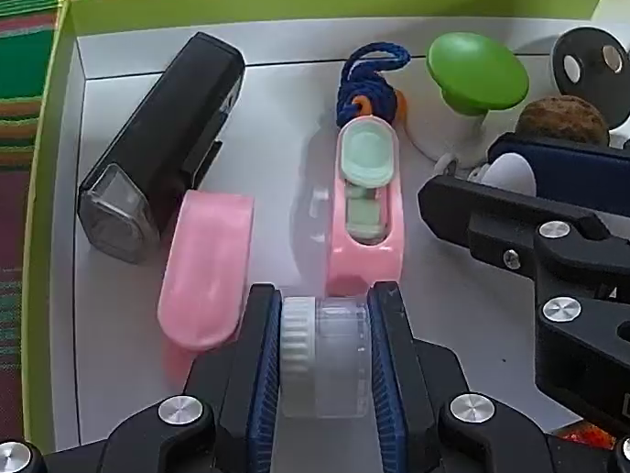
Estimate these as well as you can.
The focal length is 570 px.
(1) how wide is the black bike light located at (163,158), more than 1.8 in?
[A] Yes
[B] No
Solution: [B]
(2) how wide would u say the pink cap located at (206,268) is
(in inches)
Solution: 0.7 in
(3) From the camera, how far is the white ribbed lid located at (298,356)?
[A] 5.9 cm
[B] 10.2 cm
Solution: [B]
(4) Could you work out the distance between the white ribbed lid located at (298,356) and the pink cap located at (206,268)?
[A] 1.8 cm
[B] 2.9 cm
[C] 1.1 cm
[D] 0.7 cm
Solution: [B]
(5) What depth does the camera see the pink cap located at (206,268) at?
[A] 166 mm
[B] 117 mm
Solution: [B]
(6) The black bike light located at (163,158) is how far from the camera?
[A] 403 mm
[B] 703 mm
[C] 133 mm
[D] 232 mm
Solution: [C]
